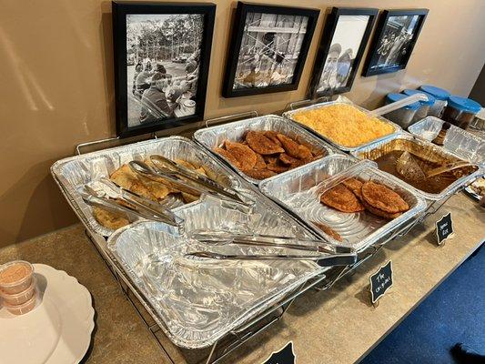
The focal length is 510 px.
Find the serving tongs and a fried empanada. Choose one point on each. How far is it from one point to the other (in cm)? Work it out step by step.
Serving tongs: at (274, 241), depth ≈ 89.5 cm
Fried empanada: at (383, 198), depth ≈ 110.3 cm
Offset in the image plane ≈ 25.8 cm
Depth offset = 110.3 − 89.5 = 20.8 cm
Distance = √(offset in the image plane² + depth offset²) = √(25.8² + 20.8²) = 33.1 cm
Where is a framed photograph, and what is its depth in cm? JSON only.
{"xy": [341, 50], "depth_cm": 132.8}
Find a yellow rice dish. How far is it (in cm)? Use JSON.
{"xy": [344, 125], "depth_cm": 129.6}
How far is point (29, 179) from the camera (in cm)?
92.2
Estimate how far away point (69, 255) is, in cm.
96.1
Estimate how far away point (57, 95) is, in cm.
88.8
